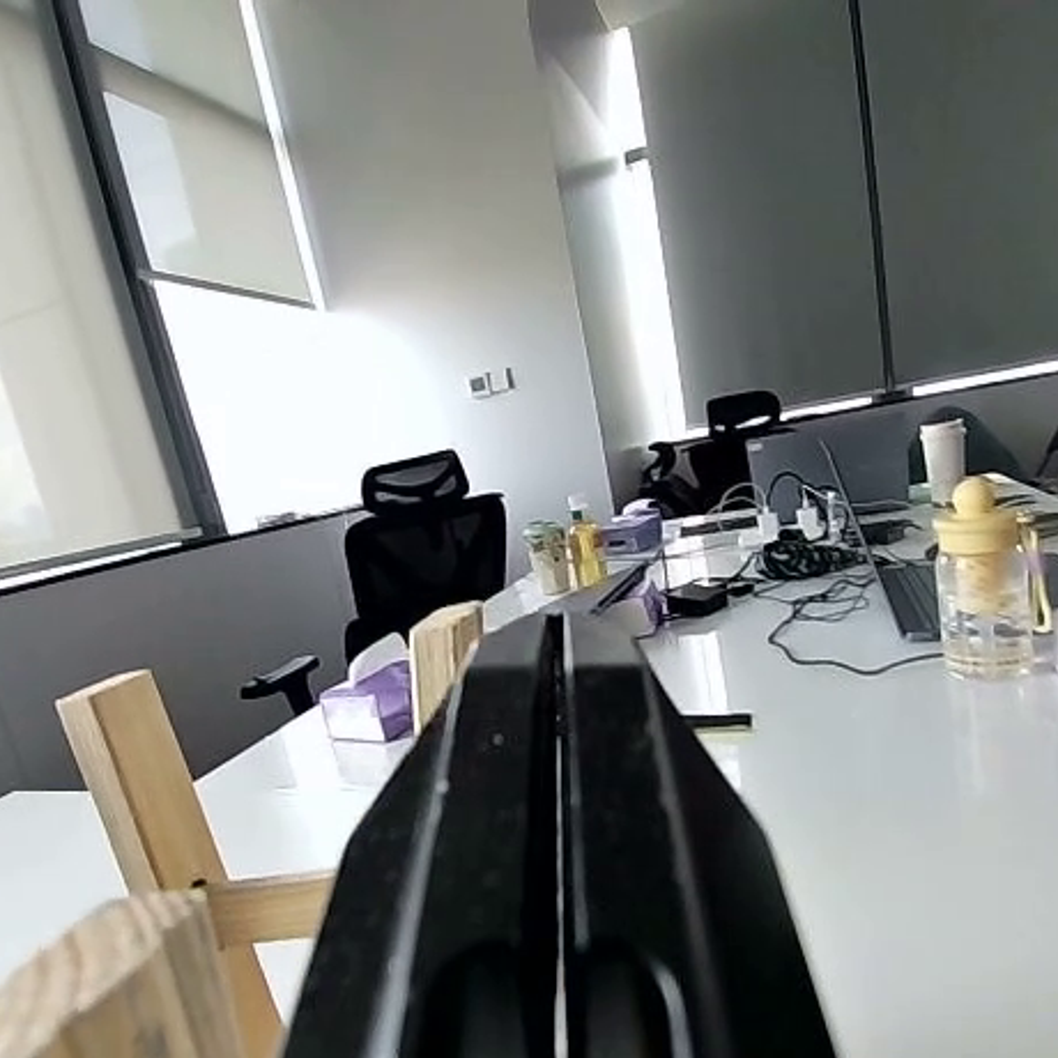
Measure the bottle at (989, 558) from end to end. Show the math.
Real size ~ 18.7 cm
Endpoints: (983, 480), (999, 677)
Size in pixels = sqrt((999 - 983)**2 + (677 - 480)**2) = 198 px
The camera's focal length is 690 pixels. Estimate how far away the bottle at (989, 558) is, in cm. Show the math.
Distance from the camera = focal length * real size / size in pixels = 690 * 18.7 / 198 = 65.2 cm
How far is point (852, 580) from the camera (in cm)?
107.4
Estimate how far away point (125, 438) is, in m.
1.833
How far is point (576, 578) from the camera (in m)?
1.363
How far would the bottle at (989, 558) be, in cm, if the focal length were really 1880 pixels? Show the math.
Distance from the camera = focal length * real size / size in pixels = 1880 * 18.7 / 198 = 177.6 cm
